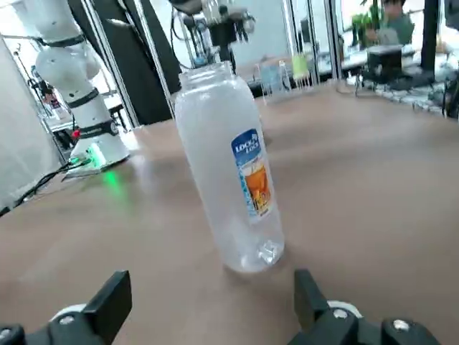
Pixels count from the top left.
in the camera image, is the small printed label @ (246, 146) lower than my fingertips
no

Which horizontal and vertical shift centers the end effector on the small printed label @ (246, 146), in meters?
right 0.024; up 0.066

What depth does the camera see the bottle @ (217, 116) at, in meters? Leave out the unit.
0.268

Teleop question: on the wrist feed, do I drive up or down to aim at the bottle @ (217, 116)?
up

